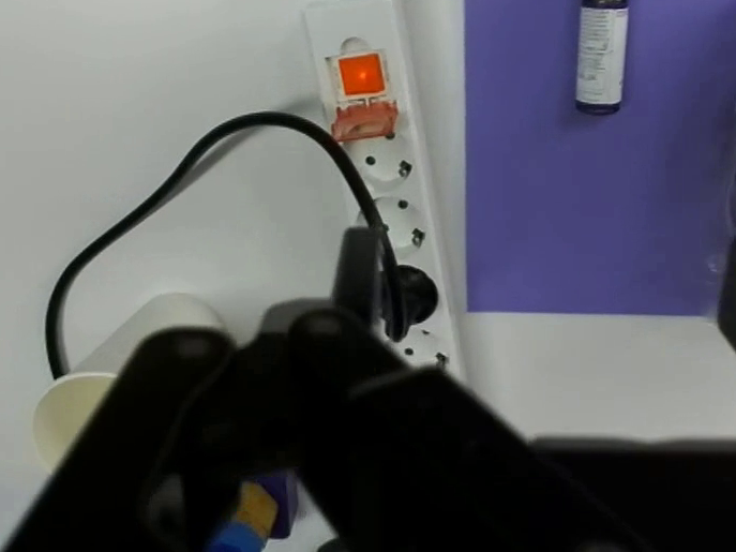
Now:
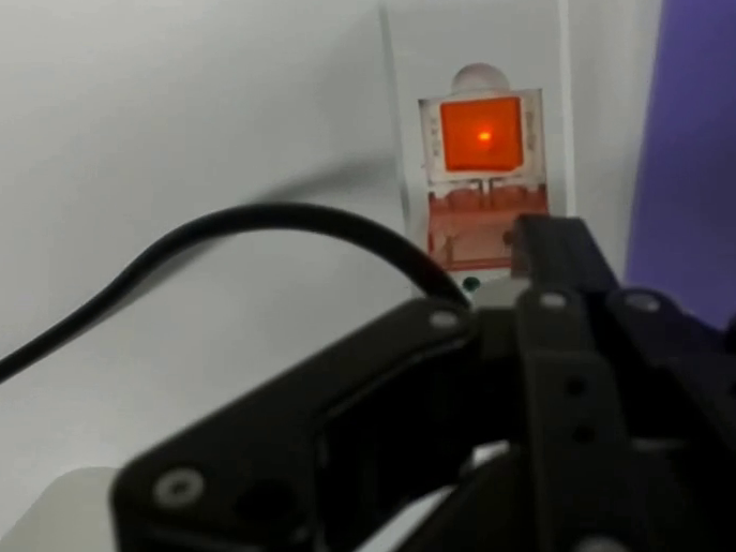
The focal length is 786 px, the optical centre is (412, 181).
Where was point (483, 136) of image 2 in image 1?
[362, 75]
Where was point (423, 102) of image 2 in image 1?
[328, 59]
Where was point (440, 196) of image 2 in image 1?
[343, 109]
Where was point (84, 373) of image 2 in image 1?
[162, 231]
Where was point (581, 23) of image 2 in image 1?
[420, 12]
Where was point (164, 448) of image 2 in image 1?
on the gripper
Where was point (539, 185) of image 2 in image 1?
[393, 100]
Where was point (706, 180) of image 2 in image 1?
[501, 96]
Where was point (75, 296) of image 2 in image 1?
[155, 184]
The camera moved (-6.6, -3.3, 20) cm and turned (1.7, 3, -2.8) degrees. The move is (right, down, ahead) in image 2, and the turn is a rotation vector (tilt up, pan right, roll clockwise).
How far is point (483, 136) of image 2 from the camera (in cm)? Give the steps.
In image 1: (362, 75)
Lens distortion: small
Without the rotation = (362, 75) rotated by (-1.7, -3, 2.8) degrees = (325, 95)
Disparity in x = 325 - 483 = -158 px
Pixels from centre = 325 - 412 = -87 px
Depth = (focal length · move right - pixels from centre · move ahead) / disparity = (786 · (-6.6) - (-87) · 20) / (-158) = (-5187.6 - (-1740)) / (-158) = -3447.6 / (-158) = 21.8 cm
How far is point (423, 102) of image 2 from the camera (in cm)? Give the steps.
In image 1: (328, 59)
Lens distortion: small
Without the rotation = (328, 59) rotated by (-1.7, -3, 2.8) degrees = (292, 77)
Disparity in x = 292 - 423 = -131 px
Pixels from centre = 292 - 412 = -120 px
Depth = (focal length · move right - pixels from centre · move ahead) / disparity = (786 · (-6.6) - (-120) · 20) / (-131) = (-5187.6 - (-2400)) / (-131) = -2787.6 / (-131) = 21.3 cm
